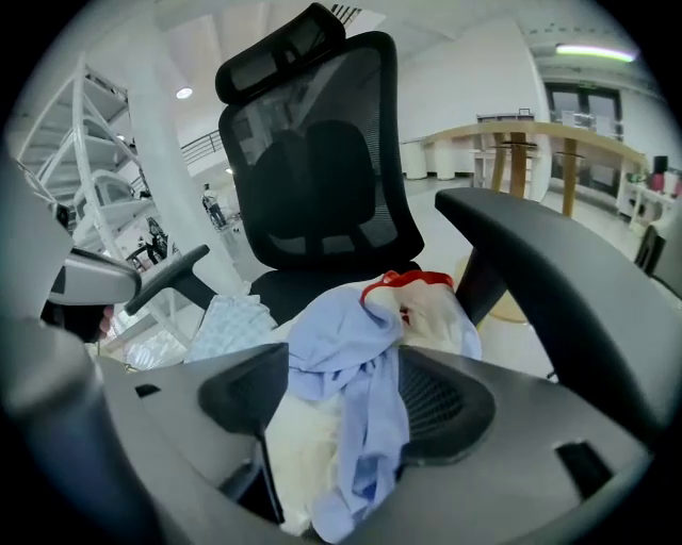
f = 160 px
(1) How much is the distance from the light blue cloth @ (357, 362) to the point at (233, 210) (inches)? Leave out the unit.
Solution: 151.5
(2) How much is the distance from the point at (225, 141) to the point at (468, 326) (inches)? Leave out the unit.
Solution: 26.9
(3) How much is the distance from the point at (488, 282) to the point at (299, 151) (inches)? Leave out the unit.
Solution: 15.9
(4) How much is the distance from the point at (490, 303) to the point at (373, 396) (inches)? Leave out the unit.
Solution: 6.1
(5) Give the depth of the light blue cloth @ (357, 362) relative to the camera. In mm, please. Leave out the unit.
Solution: 174
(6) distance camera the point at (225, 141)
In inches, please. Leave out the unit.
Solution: 13.1
